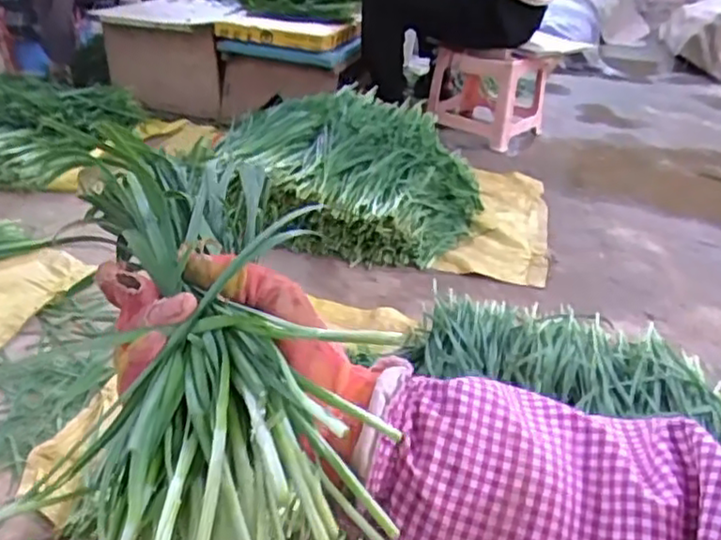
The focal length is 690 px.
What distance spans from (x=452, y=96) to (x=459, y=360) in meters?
1.541

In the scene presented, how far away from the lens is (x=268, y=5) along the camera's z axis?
1882mm

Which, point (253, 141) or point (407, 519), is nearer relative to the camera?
point (407, 519)

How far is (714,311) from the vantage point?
1273 millimetres

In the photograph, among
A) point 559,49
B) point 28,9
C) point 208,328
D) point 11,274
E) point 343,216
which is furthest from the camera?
point 559,49

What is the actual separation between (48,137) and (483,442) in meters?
1.449

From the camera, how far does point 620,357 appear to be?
0.979 meters

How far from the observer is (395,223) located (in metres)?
1.315

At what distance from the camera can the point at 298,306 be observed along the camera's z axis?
0.344m

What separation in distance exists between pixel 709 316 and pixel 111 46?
5.290 ft

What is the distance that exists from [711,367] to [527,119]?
1129mm

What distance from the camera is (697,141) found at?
227.8 cm

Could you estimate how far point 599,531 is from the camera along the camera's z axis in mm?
316

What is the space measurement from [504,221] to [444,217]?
177 millimetres

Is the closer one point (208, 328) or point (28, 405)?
point (208, 328)

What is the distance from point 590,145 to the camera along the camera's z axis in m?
2.108

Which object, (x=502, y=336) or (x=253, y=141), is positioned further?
(x=253, y=141)

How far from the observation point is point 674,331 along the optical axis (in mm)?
1226

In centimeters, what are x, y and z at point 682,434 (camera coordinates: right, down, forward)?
(15.7, 8.1, 34.4)

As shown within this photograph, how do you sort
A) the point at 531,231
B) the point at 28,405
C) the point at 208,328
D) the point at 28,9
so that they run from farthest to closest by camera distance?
the point at 28,9 → the point at 531,231 → the point at 28,405 → the point at 208,328

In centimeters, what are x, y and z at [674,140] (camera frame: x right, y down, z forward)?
(101.0, -41.9, 227.1)

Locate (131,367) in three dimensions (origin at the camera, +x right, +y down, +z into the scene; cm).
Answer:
(-9.9, 4.2, 29.5)

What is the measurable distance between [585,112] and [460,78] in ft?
1.543
